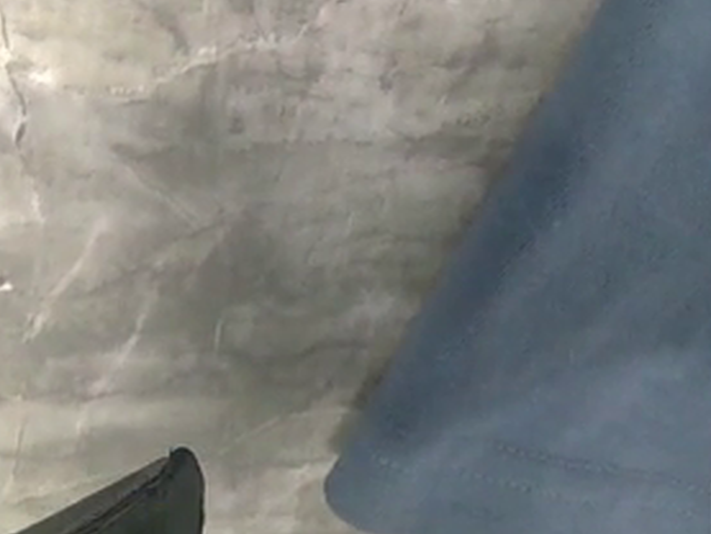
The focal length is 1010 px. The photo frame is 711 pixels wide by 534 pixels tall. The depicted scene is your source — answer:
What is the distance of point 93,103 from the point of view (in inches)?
5.66

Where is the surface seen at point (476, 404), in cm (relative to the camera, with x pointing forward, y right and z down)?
(17.5, 2.1, 2.4)

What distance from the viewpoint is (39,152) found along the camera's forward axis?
147 mm

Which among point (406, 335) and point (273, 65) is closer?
point (273, 65)

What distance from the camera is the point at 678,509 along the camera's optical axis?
0.19m

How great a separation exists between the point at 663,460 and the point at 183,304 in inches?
3.76

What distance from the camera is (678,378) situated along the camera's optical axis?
0.18m

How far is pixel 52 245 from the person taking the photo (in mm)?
155

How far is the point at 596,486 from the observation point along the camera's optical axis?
18.9 cm

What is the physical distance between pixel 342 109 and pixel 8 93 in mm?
44

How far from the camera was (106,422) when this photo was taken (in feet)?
0.57

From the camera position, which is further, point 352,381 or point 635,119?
point 352,381

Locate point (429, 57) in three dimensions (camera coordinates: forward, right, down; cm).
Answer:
(14.4, 1.1, -2.9)

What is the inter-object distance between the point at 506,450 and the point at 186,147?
0.08 m

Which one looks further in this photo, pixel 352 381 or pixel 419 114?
pixel 352 381

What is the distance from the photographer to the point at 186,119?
146mm

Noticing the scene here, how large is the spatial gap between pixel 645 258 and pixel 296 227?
0.06 meters

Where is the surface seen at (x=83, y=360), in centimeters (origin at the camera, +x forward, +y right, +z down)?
(16.6, -4.3, 1.5)

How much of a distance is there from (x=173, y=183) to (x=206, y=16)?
2.5 centimetres

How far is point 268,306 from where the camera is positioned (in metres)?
0.16

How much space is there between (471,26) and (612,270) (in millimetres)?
49
